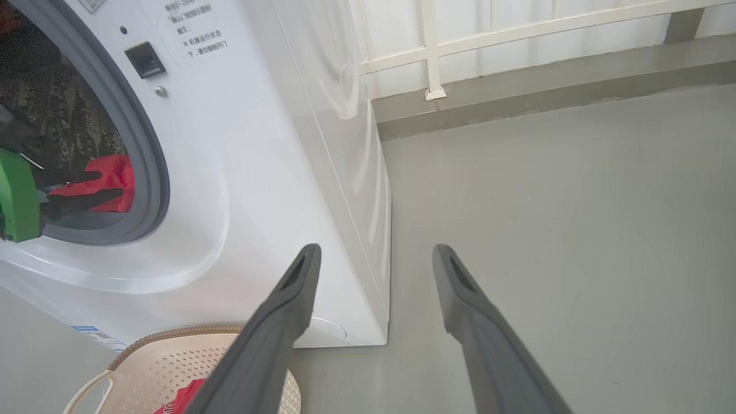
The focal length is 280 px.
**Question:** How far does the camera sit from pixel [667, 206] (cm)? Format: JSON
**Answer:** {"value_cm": 54.5}

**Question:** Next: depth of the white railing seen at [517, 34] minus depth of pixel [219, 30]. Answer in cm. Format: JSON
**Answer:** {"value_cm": 74.2}

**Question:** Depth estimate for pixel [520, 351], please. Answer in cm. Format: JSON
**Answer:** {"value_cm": 6.4}

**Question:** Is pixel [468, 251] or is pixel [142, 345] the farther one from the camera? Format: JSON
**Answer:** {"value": "pixel [468, 251]"}

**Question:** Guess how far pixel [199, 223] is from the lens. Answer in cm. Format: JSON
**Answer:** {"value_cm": 31.8}

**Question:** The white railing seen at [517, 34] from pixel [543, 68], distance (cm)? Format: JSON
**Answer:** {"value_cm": 18.5}

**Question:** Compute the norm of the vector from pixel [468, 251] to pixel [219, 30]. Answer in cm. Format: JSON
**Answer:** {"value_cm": 55.0}

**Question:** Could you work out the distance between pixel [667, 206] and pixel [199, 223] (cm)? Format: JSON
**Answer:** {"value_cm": 83.4}

